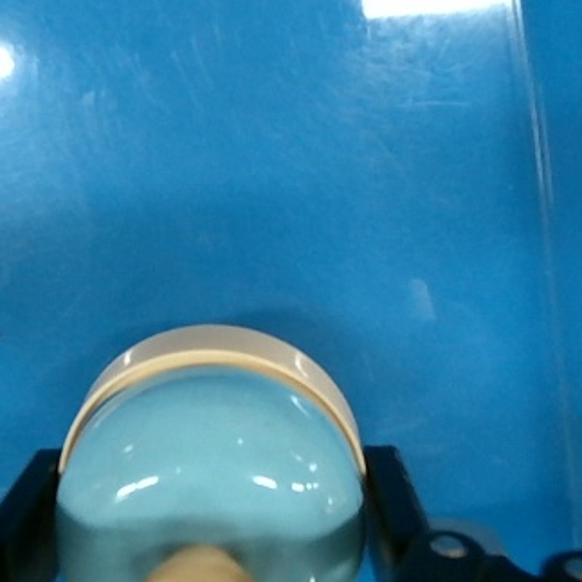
Q: vertical gripper-frame offset to the tray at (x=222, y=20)? Reply in plain English.
A: The gripper's vertical error to the tray, expressed in its own frame, is 10.5 cm up.
Q: Fingertips to the blue bell: how far? Reply in plain English.
A: The blue bell lies roughly 5.2 cm from the fingertips.
Q: Lateral shift needed to align the end effector with the tray? Reply in plain English.
A: The lateral offset of the tray from the gripper fingertips is 0.2 cm right.
